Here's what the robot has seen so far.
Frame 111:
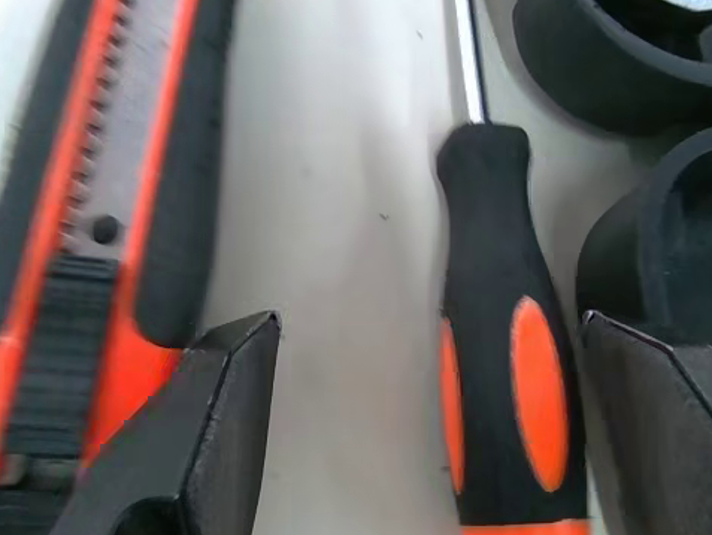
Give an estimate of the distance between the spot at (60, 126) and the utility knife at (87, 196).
around 1.4 cm
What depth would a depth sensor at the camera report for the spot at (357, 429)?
around 11.0 cm
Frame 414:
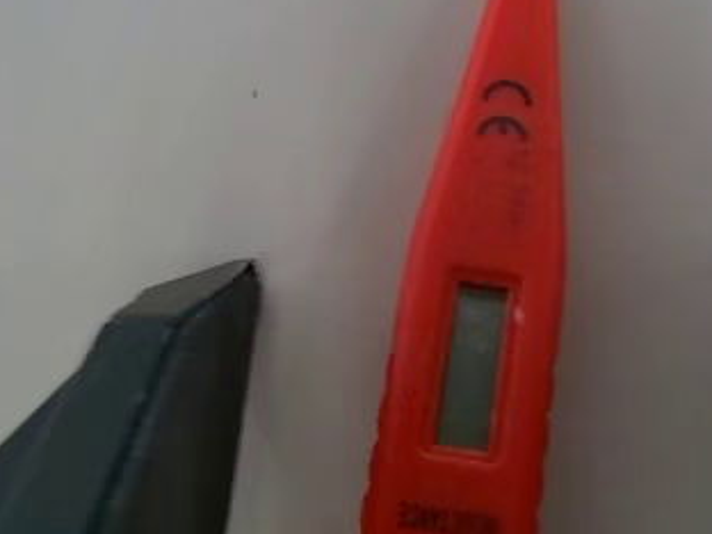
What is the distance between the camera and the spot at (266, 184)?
around 10.9 cm
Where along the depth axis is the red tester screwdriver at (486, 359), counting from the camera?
around 9.0 cm
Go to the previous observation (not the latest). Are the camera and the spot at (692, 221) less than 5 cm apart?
no
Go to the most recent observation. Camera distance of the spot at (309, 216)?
around 10.6 cm
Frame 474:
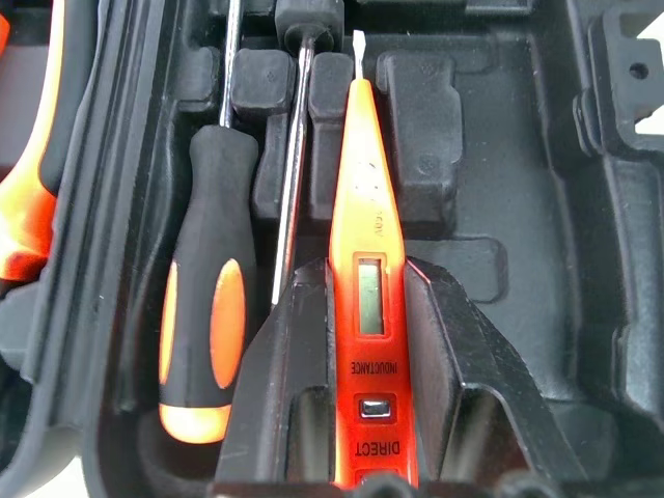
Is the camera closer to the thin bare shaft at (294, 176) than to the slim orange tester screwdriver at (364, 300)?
no
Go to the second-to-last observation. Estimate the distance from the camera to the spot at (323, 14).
around 11.4 cm
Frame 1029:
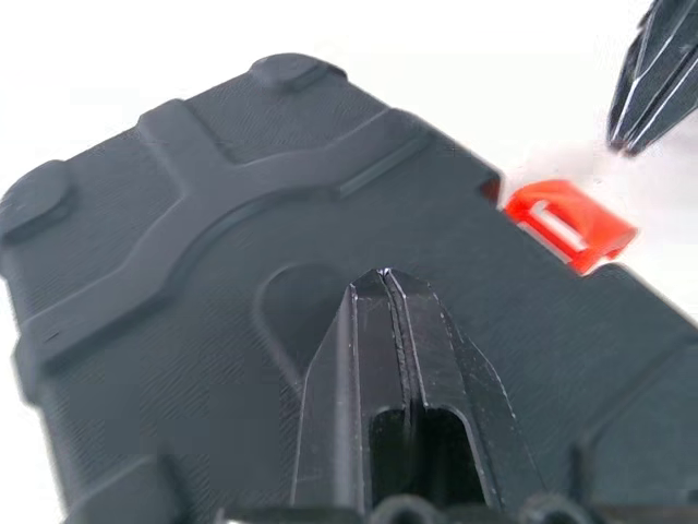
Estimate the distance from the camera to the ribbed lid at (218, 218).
around 12.5 cm
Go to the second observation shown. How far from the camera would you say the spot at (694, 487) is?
around 9.4 cm
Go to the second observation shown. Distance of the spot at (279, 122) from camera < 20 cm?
yes
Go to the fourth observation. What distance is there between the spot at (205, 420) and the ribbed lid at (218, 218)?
around 5.8 cm
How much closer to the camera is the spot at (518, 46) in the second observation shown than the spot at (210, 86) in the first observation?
2.0 cm
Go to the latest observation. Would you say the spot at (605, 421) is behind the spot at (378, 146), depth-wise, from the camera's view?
no
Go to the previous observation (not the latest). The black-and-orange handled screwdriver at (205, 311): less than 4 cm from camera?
no
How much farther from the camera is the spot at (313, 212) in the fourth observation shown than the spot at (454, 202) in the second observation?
3.1 cm
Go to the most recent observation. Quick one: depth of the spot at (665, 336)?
around 9.4 cm
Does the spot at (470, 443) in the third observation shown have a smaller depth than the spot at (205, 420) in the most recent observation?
yes
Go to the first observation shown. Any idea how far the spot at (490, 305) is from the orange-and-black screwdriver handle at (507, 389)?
around 1.5 cm
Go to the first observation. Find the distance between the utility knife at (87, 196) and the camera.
around 10.2 cm
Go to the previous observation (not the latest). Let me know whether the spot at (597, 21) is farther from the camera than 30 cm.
no
